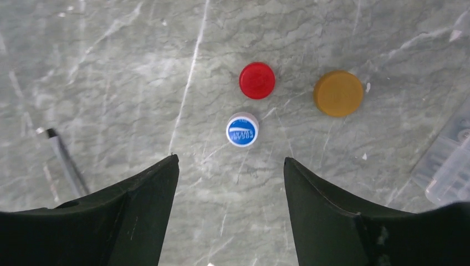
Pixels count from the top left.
The real-world width of the loose red cap at pixel 257,80 is close to thirty-one millimetres.
Seen from the camera, the blue cap at pixel 242,130 lies at a depth of two hundred eighteen millimetres.
Comparing the screwdriver with the box, the nearer to the camera is the box.
The orange cap at pixel 338,93 lies at a distance from the blue cap at pixel 242,130 of about eighty-nine millimetres.
